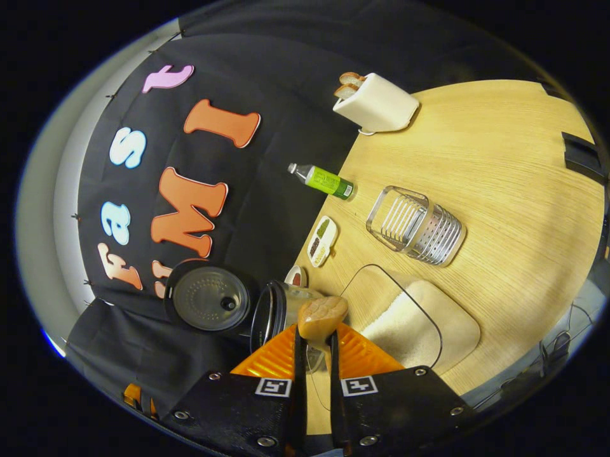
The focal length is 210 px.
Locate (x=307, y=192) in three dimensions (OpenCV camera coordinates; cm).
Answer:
(1.1, -16.8, 80.6)

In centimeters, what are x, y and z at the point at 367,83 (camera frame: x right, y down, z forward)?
(13.0, -36.3, 31.8)

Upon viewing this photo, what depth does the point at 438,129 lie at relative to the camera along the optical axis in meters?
0.303

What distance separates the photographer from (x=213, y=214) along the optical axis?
2.557 feet

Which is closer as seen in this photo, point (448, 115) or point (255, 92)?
point (448, 115)

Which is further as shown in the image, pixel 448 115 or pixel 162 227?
pixel 162 227

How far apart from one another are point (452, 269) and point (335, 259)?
0.372m

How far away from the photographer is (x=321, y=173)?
1.747 feet

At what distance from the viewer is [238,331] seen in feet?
1.595

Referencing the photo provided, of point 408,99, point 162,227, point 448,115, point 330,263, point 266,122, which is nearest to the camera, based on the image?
point 448,115

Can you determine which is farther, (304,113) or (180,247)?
(180,247)

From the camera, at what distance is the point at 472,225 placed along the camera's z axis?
0.680 feet

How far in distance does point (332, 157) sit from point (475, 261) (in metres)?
0.690

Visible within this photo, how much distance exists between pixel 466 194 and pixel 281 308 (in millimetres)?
372

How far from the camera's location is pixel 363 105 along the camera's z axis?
36.2cm

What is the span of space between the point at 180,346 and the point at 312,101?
1560mm

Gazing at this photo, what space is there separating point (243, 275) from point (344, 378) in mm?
469

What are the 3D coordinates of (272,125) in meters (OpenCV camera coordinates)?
(-0.129, -0.445, 0.673)

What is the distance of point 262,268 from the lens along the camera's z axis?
3.004ft

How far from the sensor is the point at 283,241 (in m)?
0.876

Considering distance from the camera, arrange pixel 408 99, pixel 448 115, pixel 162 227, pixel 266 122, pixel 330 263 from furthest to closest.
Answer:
pixel 162 227 > pixel 266 122 > pixel 330 263 > pixel 408 99 > pixel 448 115

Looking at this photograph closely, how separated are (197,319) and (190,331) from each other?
1.83 inches

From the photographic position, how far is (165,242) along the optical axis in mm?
786
